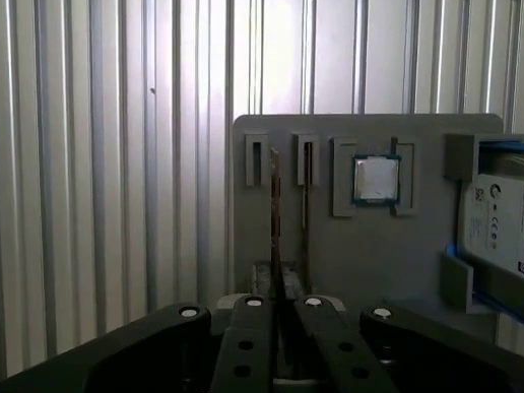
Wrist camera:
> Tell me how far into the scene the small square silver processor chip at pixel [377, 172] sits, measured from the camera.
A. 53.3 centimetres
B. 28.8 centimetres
B
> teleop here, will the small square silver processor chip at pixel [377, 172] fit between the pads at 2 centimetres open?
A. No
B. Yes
A
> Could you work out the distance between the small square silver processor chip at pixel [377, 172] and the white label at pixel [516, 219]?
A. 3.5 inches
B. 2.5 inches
A
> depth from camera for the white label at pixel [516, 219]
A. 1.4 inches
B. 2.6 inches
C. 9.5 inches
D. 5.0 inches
C
